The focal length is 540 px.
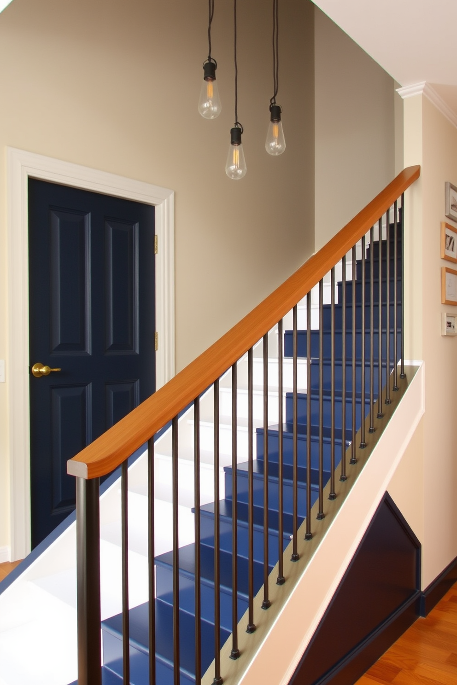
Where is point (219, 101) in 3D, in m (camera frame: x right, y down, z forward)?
(-0.04, -1.12, 2.50)

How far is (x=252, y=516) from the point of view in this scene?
146 cm

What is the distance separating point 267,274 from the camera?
4.20 metres

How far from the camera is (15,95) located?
107 inches

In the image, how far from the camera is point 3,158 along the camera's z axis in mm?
2668

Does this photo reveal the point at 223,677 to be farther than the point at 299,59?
No

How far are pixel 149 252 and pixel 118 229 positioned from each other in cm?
25

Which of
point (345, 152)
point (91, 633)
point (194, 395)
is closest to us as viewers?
point (91, 633)

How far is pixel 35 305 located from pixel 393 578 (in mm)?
2113

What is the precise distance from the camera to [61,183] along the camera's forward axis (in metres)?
2.88

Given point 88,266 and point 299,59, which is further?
point 299,59

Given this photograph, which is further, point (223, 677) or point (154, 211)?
point (154, 211)

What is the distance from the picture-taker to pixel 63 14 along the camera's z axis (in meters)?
2.90

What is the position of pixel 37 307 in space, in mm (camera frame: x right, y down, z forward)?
(-997, -181, 2811)

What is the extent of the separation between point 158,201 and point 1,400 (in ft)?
5.00

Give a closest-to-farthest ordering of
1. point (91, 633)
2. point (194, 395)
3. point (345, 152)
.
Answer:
1. point (91, 633)
2. point (194, 395)
3. point (345, 152)

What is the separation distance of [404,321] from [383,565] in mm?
1002

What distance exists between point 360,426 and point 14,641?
56.6 inches

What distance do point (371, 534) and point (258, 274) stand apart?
97.5 inches

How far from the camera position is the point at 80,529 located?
106cm

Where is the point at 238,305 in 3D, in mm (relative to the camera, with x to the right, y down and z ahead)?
(72, -271, 3943)

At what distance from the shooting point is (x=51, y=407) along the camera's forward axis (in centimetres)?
286

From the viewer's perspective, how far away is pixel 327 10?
6.05 ft
